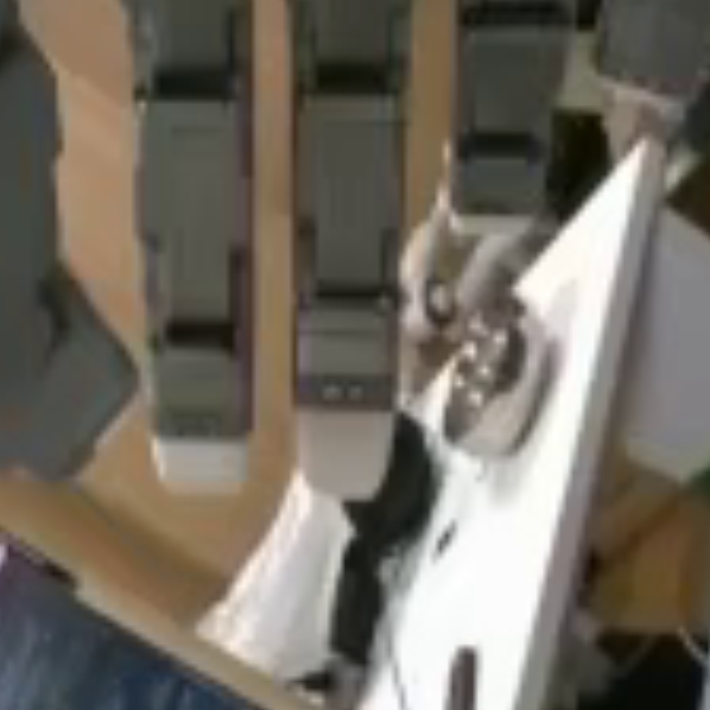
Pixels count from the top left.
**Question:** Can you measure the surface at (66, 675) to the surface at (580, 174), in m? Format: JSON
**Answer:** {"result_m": 2.52}

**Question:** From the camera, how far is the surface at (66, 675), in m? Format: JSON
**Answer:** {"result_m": 0.84}

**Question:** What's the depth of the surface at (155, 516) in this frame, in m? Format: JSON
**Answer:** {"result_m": 2.41}

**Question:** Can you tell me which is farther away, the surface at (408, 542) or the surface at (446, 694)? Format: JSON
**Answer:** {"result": "surface at (408, 542)"}

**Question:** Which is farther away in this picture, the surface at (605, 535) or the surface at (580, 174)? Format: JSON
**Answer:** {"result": "surface at (580, 174)"}

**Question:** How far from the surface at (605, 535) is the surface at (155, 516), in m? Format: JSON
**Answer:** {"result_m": 1.19}

